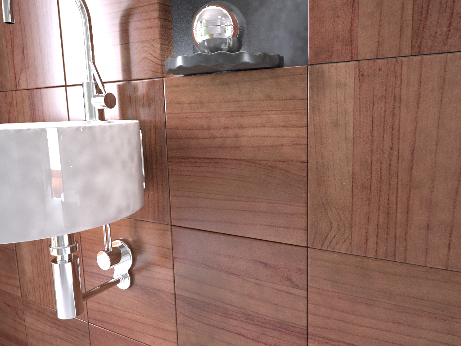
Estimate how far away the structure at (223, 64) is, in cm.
75.2
